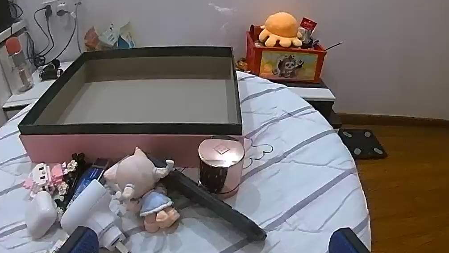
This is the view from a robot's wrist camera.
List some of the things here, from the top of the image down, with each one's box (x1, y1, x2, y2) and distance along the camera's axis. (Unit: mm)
orange octopus plush: [258, 12, 302, 48], 1046 mm
red toy box: [246, 25, 326, 83], 1110 mm
pink storage box: [19, 46, 242, 167], 422 mm
black bathroom scale: [337, 128, 387, 160], 1455 mm
rose gold cup: [198, 136, 245, 198], 260 mm
pink plush doll: [104, 148, 179, 233], 246 mm
black bar: [146, 153, 266, 241], 262 mm

